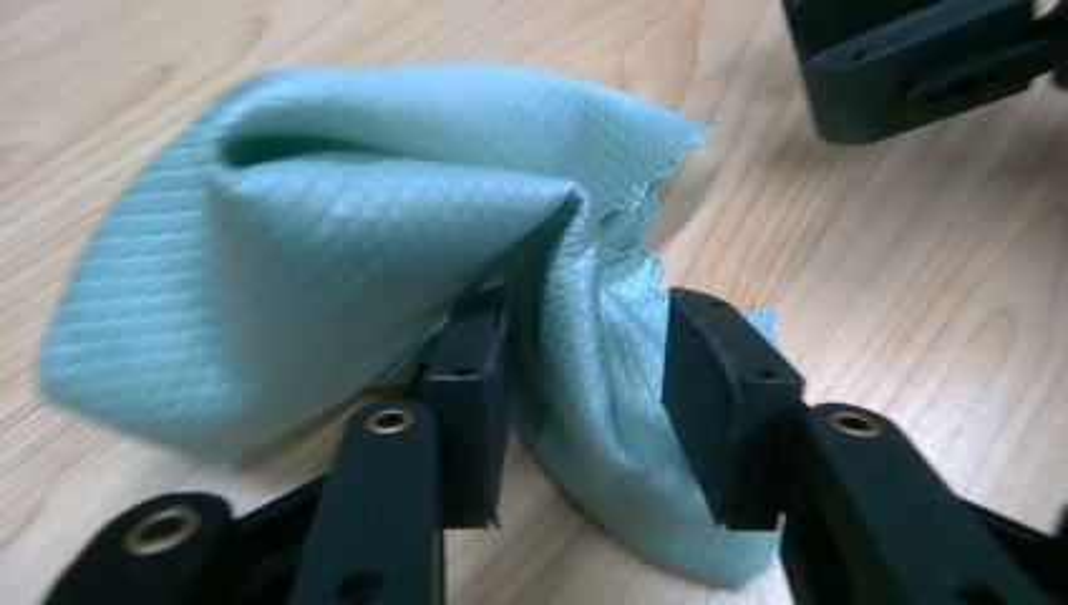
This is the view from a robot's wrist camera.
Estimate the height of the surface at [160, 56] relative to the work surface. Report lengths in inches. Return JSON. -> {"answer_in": 0.0}
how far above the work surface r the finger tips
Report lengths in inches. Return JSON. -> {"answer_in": 0.6}
